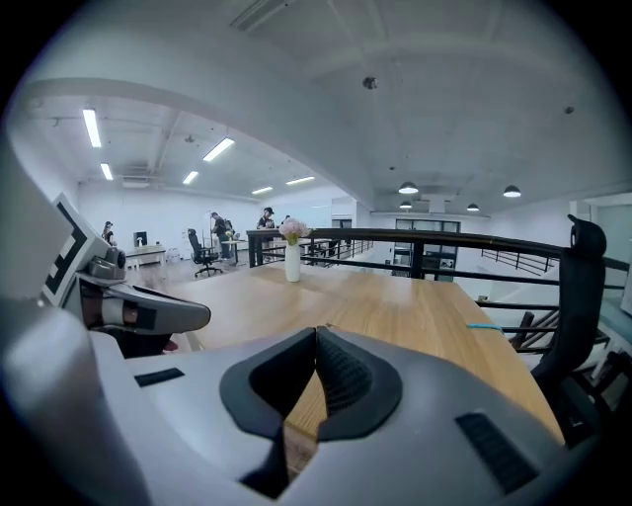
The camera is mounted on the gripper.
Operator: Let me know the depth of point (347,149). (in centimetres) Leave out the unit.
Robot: 299.5
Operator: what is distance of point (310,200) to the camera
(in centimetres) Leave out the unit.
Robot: 546.1
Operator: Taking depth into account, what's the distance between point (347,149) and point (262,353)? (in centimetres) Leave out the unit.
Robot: 389.2
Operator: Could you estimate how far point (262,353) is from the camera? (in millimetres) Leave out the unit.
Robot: 67
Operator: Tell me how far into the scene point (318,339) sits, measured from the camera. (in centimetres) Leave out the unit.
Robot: 9.8
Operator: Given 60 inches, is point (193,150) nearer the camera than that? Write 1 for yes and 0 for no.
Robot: 0
